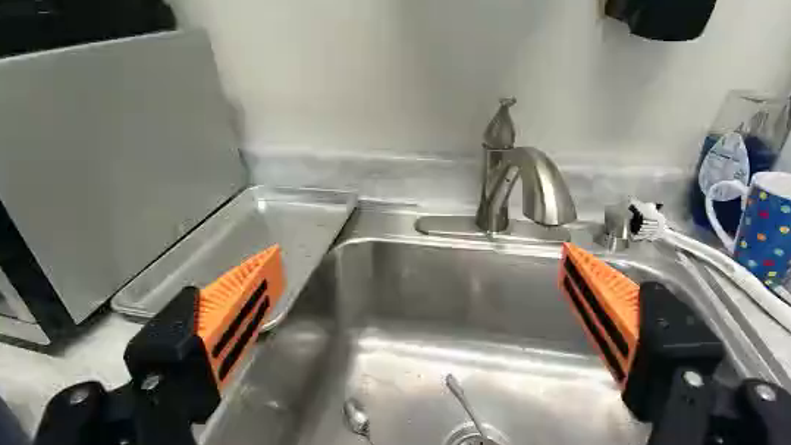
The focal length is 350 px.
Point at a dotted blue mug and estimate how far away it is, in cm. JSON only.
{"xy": [784, 207], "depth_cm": 42.1}
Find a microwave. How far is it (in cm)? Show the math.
Location: (84, 156)
Edge pixels: (61, 49), (102, 304)
Span in pixels = sqrt((102 - 61)^2 + (304 - 49)^2) = 258 px
Real span: about 29.8 cm
Distance = focal length * real span / span in pixels = 350 * 29.8 / 258 = 40.4 cm
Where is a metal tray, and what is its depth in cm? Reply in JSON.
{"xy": [298, 219], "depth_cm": 64.3}
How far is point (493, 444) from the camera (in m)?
0.505
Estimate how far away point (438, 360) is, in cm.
60.5
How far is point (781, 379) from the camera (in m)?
0.357
